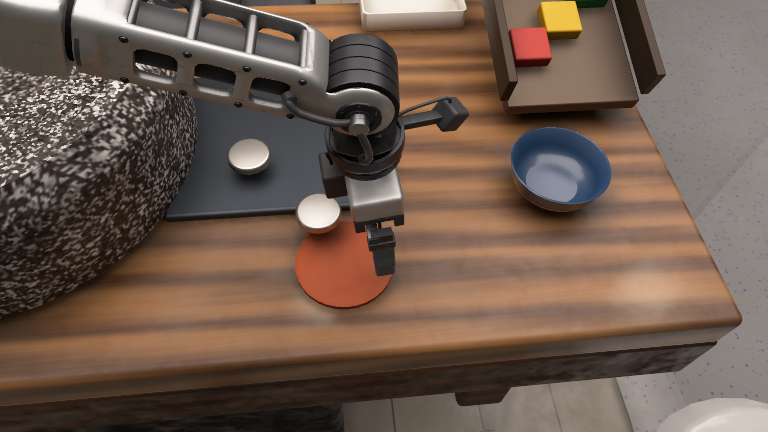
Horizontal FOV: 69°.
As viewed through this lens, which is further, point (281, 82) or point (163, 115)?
point (163, 115)

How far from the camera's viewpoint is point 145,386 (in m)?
0.580

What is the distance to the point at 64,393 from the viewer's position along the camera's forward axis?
573mm

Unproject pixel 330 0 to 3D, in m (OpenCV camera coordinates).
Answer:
(-0.231, -0.930, 2.428)

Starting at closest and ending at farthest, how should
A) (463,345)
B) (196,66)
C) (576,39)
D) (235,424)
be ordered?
(196,66) < (463,345) < (576,39) < (235,424)

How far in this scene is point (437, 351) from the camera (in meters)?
0.588

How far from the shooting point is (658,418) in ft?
4.754

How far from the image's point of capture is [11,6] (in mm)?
326

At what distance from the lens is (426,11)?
0.849 meters

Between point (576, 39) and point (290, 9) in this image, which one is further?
point (290, 9)

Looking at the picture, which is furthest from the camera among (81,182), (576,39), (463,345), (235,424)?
(235,424)

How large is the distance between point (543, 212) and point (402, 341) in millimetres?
244

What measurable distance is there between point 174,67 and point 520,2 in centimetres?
55.6

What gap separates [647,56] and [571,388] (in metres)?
1.037

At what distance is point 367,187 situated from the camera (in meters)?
0.493

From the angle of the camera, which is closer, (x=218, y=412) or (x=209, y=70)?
(x=209, y=70)

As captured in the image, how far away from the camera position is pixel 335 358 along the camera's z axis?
22.73 inches

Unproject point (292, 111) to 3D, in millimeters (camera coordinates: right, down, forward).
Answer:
(-66, -75, 405)

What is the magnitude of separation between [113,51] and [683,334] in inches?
24.29

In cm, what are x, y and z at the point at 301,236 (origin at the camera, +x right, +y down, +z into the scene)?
(-9.6, 2.4, 65.5)

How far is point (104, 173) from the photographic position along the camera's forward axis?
0.538 meters

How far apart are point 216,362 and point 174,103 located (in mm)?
287

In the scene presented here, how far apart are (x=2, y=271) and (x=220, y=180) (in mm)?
242
